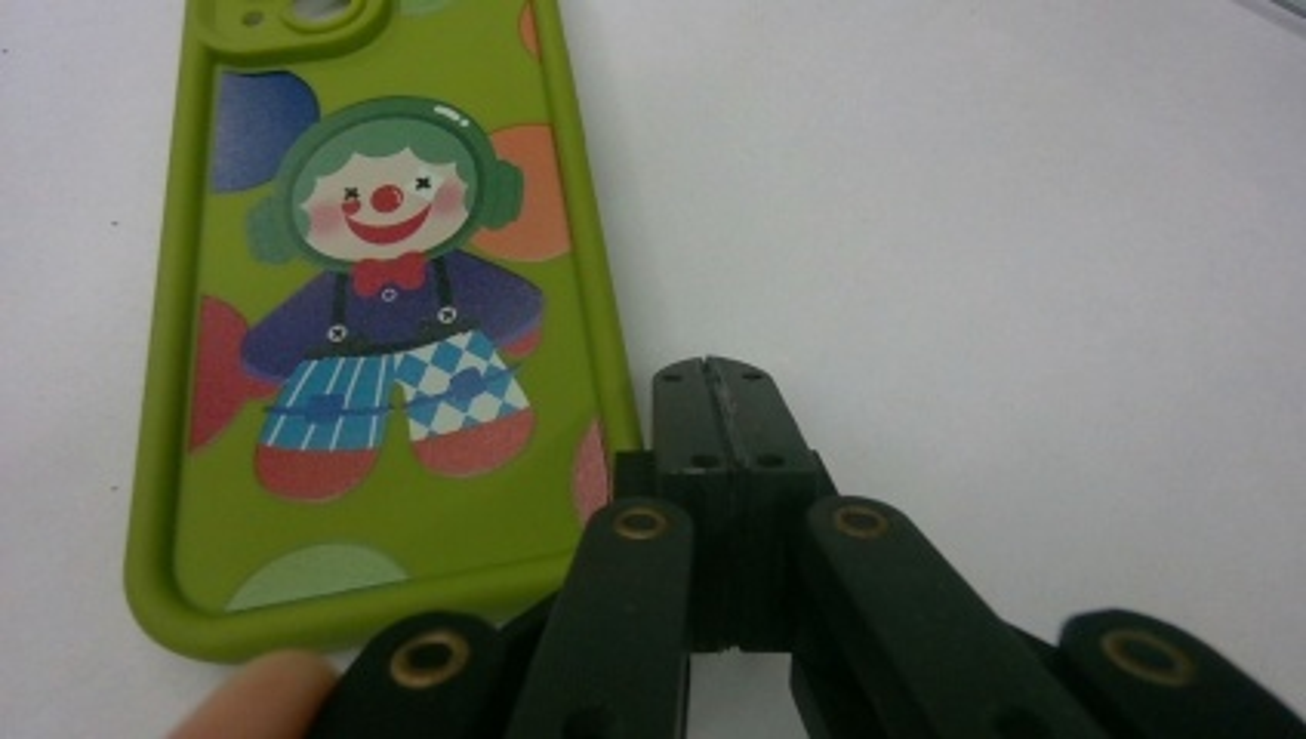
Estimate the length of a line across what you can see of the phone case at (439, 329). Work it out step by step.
Physical span ≈ 8.1 cm
Endpoints: (155, 329), (617, 329)
Apparent span = 617 - 155 = 462 px
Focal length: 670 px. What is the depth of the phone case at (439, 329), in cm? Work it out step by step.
Distance = focal length * physical span / apparent span = 670 * 8.1 / 462 = 11.7 cm
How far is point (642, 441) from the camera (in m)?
0.110
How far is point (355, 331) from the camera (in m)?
0.117
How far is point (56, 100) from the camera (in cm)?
14.8
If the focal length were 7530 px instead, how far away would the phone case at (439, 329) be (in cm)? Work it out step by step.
Distance = focal length * physical span / apparent span = 7530 * 8.1 / 462 = 132.0 cm
